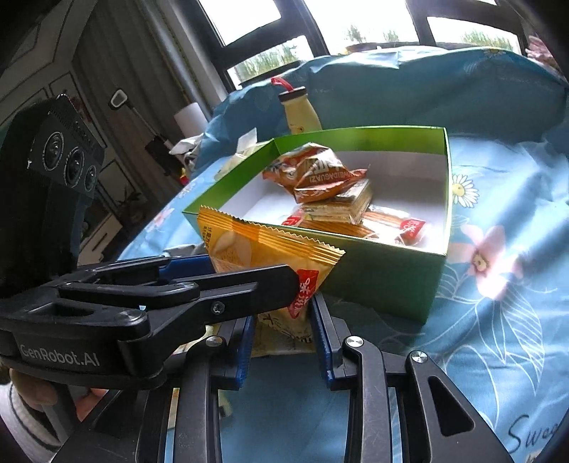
**Question:** Which one's further back, the surface at (177, 115) or the surface at (397, 113)?
**Answer:** surface at (177, 115)

**Question:** How far off is the surface at (205, 218) from whoever took this picture? Give it in cm. Number only.
**Answer:** 11.9

**Question:** The surface at (230, 232) — depth? Give it in cm. Number only.
**Answer:** 11.2

**Question:** Camera distance of the surface at (166, 199)? Give it in cm. Number only.
**Answer:** 212.5

